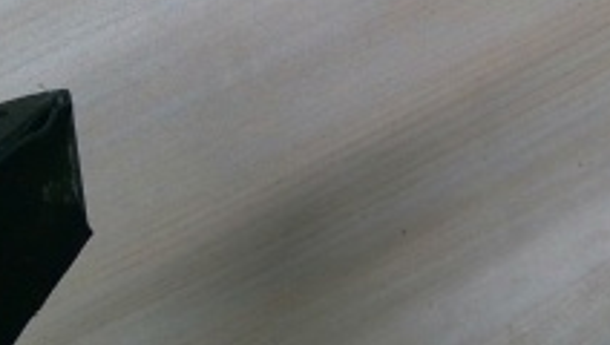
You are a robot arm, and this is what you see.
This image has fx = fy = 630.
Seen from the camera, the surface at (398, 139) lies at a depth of 14.8 centimeters.
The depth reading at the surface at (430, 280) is 14.6 centimeters.
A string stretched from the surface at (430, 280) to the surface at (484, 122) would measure 4.0 centimeters.
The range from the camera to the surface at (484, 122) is 14.9 centimeters.
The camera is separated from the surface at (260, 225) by 14.6 centimeters.
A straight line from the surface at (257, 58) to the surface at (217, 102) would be 1.4 centimeters long.
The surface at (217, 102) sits 14.9 centimeters from the camera.
